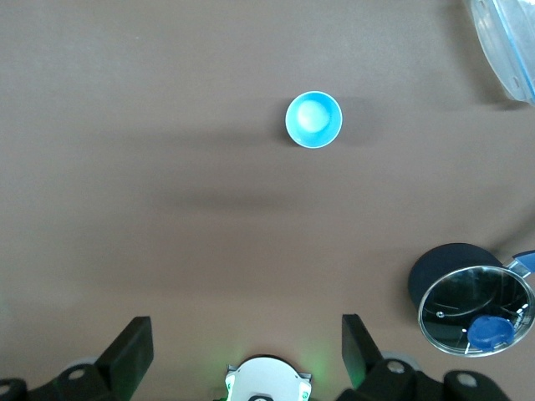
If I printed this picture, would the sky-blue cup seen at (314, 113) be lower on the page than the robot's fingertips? No.
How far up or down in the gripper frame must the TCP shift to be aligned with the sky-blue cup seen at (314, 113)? 15.6 cm up.
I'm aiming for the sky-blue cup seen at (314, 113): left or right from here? From what I can see, right.
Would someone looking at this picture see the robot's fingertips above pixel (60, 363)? Yes.
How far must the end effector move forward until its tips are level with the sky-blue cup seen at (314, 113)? Approximately 35.0 cm.
